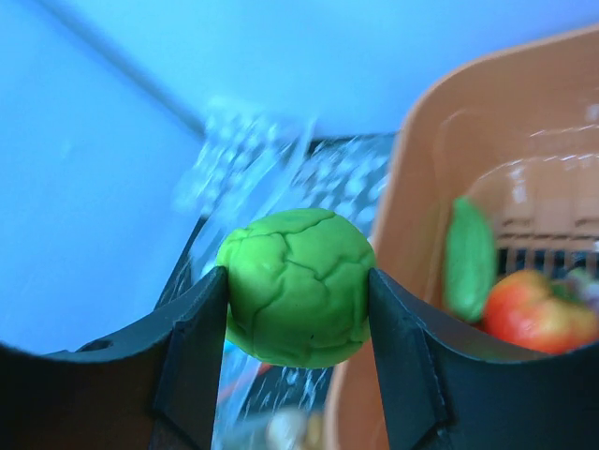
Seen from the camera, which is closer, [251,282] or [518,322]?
[251,282]

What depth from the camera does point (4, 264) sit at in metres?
0.60

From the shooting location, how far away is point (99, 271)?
2.339 ft

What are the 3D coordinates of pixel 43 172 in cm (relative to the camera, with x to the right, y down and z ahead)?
(-44.9, -9.8, 62.7)

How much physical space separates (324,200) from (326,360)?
469 mm

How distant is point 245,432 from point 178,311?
46.8 centimetres

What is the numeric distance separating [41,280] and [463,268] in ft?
2.25

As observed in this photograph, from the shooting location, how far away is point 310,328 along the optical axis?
12.4 cm

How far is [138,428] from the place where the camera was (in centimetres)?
6.5

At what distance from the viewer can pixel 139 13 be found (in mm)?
539

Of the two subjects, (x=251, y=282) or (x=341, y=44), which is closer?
(x=251, y=282)

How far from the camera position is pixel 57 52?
619 mm

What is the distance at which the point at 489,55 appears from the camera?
0.32 m

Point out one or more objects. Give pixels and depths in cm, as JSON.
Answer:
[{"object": "light green ball", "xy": [295, 272], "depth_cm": 12.5}]

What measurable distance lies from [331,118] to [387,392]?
0.56 m

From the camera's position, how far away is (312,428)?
1.234ft

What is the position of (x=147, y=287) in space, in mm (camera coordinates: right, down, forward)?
(-337, 126, 789)

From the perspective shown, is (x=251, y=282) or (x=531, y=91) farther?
(x=531, y=91)
